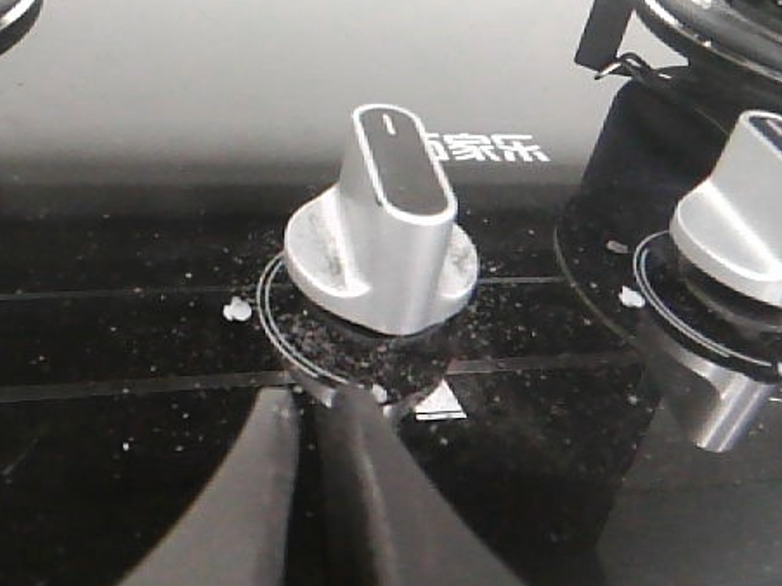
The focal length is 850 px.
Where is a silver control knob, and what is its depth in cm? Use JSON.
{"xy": [380, 255], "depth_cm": 16.8}
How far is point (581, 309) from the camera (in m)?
0.207
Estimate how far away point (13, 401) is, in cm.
16.2
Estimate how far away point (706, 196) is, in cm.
21.6
